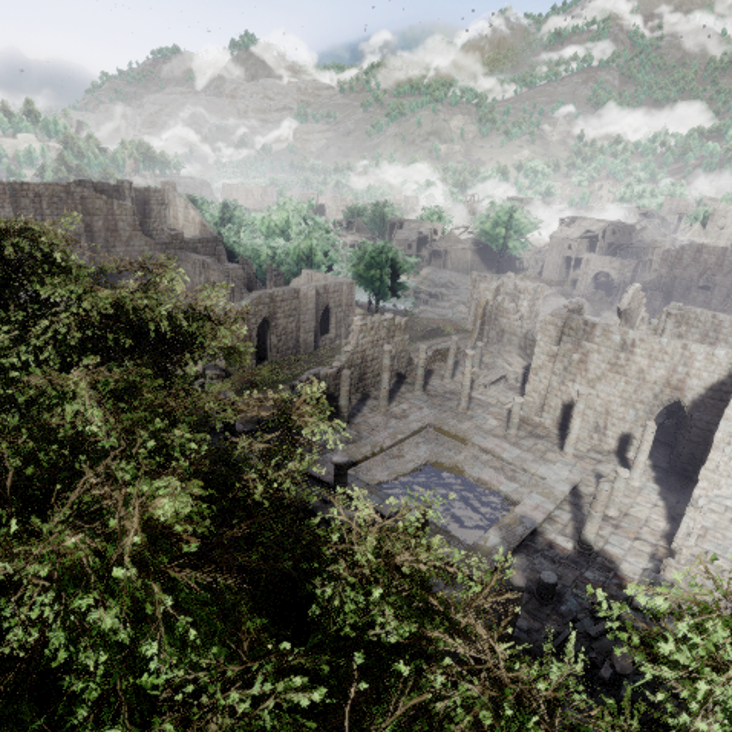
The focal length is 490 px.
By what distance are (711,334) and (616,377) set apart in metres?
10.1

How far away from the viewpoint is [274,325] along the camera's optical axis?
40.6 metres

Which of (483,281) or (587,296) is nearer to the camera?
(483,281)

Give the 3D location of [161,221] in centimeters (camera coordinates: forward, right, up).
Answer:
(6186, -2414, 1706)

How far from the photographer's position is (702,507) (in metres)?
18.8

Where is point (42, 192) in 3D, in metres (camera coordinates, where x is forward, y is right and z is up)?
(44.41, -26.90, 14.38)

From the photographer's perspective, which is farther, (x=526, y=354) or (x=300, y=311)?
(x=300, y=311)

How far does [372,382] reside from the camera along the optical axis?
32409 millimetres

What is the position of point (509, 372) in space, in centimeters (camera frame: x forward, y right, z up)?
(3724, 1114, -58)

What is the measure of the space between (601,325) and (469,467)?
34.7ft

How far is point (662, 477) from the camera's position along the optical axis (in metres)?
24.1

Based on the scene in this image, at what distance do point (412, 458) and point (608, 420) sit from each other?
37.5ft

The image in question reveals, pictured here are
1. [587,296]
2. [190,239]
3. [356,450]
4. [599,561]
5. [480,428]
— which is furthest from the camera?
[587,296]

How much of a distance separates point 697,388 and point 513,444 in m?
9.54

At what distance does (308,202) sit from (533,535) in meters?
55.6

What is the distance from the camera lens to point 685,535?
18.9 metres

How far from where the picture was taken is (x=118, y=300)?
12.5 meters

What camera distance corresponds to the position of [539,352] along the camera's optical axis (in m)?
28.1

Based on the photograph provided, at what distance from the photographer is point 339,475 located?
55.6ft

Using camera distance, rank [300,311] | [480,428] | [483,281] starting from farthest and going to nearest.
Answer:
[483,281]
[300,311]
[480,428]

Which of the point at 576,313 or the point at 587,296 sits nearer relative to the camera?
the point at 576,313

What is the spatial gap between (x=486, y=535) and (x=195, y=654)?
54.2 feet

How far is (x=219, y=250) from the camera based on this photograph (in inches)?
2254
